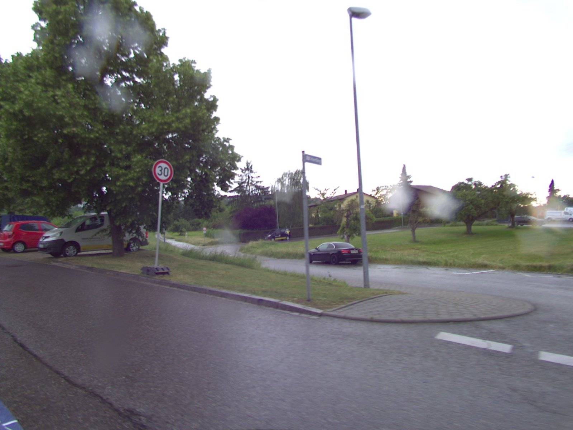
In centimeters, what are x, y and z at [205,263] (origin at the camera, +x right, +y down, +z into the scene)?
(-289, 168, 1252)

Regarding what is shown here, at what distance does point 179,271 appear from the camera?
1029 cm

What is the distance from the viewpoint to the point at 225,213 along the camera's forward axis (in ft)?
46.4

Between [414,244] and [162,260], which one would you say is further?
[414,244]

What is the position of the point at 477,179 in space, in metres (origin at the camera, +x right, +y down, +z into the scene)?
(24.33, -4.40, 47.30)

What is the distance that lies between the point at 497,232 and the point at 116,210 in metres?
49.6

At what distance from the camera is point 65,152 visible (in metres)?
11.8

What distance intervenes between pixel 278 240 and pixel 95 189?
44598 mm

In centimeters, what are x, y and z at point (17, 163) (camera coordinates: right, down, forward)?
(-857, -160, 1087)

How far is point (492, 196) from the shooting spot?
45292mm

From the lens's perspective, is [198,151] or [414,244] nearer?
[198,151]

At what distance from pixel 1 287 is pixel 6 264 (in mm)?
5906

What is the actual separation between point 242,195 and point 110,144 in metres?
51.6

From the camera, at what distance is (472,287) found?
415 inches

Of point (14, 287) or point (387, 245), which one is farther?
point (387, 245)

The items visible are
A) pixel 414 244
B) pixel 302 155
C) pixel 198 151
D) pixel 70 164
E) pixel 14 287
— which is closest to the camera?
pixel 302 155

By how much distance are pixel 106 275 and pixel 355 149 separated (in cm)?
773

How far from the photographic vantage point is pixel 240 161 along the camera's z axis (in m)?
14.5

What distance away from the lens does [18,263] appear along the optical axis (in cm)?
1304

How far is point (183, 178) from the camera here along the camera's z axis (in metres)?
10.9

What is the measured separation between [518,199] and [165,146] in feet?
144

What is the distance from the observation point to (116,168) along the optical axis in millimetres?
10239

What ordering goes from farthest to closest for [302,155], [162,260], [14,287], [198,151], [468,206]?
[468,206], [162,260], [198,151], [14,287], [302,155]
